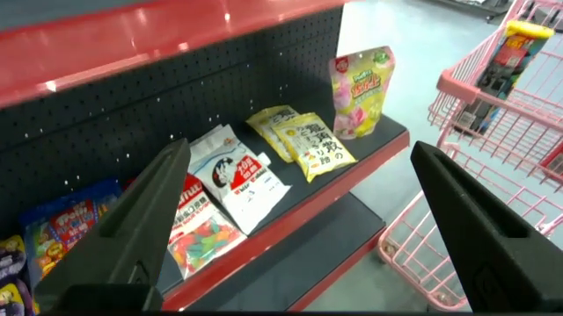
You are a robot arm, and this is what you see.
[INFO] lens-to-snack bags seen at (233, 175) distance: 1.9 feet.
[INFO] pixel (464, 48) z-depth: 7.5 feet.
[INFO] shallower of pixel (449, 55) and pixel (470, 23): Pixel (449, 55).
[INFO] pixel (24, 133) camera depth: 1.5 feet.
